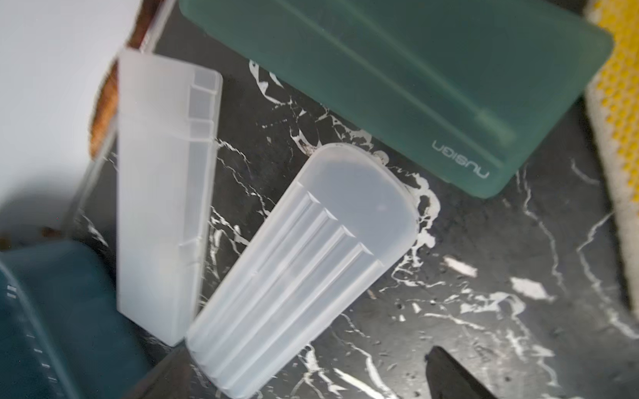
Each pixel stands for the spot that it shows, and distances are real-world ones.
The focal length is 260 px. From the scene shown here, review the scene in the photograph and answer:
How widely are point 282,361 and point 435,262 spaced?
5.12 inches

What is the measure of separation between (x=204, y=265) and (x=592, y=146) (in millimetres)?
239

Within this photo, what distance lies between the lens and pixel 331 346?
18.2 cm

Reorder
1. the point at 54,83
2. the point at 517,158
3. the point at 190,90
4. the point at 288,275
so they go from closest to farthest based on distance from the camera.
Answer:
the point at 517,158 → the point at 190,90 → the point at 288,275 → the point at 54,83

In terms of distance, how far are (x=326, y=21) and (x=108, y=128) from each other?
199 millimetres

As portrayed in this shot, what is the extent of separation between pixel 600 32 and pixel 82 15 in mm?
289

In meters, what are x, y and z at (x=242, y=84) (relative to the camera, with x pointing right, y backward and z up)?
(-0.050, -0.166, 0.068)

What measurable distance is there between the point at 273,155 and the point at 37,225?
1.027 feet

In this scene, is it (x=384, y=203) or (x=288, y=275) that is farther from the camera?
(x=288, y=275)

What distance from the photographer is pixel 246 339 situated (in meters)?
0.193

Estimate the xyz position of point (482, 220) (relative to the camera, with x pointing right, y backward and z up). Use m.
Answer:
(0.085, -0.139, -0.011)

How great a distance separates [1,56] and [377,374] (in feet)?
1.065

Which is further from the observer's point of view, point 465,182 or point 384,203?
point 384,203

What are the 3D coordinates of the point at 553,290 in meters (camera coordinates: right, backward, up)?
(0.119, -0.136, -0.043)

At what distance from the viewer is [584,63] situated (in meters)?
0.102

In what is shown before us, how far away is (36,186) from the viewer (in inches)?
9.88

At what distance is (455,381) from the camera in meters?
0.078

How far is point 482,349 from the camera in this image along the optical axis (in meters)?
0.151

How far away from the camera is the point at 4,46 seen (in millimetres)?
166

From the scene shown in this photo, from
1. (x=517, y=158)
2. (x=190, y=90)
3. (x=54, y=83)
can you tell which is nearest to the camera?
(x=517, y=158)

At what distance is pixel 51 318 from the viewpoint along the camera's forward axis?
20.7 cm

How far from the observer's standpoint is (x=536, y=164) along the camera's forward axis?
12.8 cm
